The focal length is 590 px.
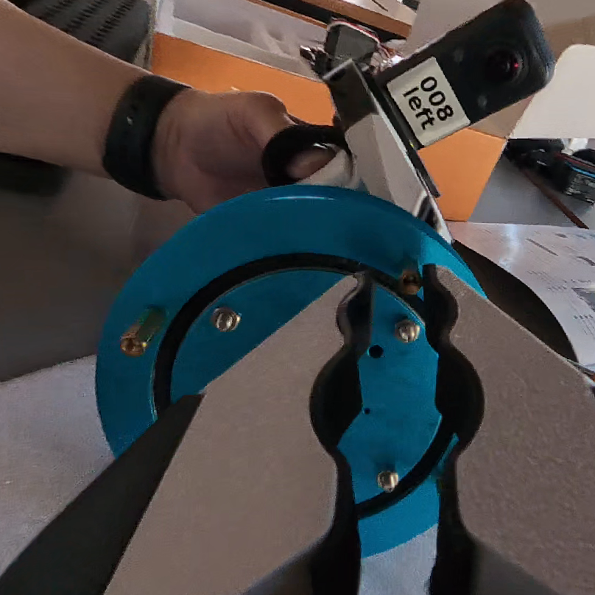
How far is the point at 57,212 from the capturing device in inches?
14.52

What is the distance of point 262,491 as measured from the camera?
7.9 centimetres

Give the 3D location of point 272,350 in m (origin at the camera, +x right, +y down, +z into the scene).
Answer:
(-0.003, 0.010, 0.107)

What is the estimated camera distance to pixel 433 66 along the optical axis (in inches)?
11.82

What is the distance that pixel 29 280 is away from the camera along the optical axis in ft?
1.009

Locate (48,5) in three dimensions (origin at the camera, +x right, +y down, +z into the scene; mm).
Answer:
(-247, -302, 696)

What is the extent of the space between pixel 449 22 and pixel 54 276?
2.009 ft

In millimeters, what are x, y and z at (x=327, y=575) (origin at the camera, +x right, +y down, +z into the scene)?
(4, 34, 71)

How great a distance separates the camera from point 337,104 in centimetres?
23.9

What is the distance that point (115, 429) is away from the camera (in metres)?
0.178

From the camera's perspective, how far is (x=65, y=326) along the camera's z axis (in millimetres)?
283

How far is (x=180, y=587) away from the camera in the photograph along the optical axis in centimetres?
6.8

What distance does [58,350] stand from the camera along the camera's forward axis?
270mm
